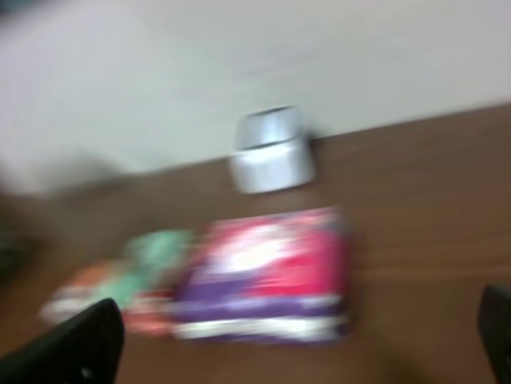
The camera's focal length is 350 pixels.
The distance separating the purple-pink pack from the fingertips is 18.5 centimeters.
